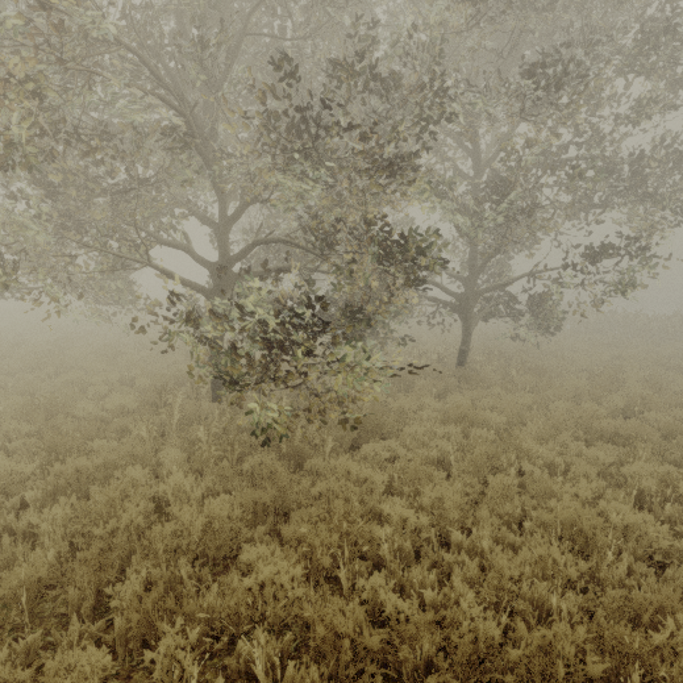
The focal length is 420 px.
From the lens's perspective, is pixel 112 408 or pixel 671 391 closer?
pixel 112 408

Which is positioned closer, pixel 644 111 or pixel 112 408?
pixel 112 408

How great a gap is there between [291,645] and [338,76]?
25.3ft

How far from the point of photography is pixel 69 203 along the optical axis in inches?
349

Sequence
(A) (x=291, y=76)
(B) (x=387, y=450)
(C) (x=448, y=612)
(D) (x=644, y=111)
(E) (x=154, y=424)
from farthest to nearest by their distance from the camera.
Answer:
1. (D) (x=644, y=111)
2. (E) (x=154, y=424)
3. (B) (x=387, y=450)
4. (A) (x=291, y=76)
5. (C) (x=448, y=612)

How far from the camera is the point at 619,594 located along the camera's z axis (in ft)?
12.6

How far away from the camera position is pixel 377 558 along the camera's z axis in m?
4.76

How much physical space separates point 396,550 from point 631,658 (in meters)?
2.20

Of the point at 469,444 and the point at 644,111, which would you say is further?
the point at 644,111

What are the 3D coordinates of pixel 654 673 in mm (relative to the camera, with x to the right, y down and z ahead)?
(2351, 2499, 3128)

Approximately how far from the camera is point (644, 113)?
10.0 m

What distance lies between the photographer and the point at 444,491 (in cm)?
539

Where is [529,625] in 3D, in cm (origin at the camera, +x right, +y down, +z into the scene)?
(177, 268, 390)

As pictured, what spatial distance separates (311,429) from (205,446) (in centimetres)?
205

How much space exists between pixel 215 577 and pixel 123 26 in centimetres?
846

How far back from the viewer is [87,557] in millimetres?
3888

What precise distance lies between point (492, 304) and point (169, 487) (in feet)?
36.2

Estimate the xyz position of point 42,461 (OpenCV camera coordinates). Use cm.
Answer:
(-452, 182, 621)

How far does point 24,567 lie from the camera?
3.63 metres

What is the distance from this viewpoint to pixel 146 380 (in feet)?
33.3

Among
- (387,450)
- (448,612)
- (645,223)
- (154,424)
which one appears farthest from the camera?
(645,223)

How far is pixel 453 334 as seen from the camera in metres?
22.2

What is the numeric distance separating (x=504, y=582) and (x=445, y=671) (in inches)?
50.6
